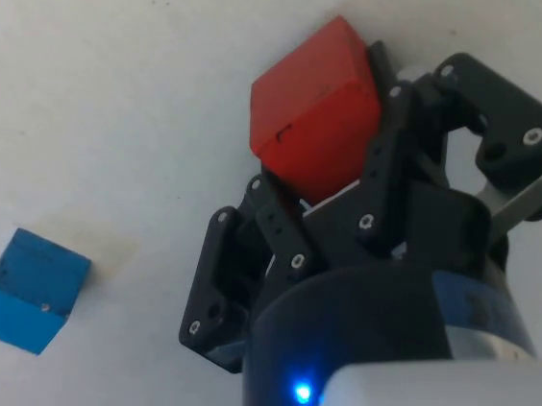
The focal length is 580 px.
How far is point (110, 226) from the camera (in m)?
0.366
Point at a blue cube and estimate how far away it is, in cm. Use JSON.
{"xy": [27, 290], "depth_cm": 34.7}
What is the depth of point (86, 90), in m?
0.304
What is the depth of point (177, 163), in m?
0.331
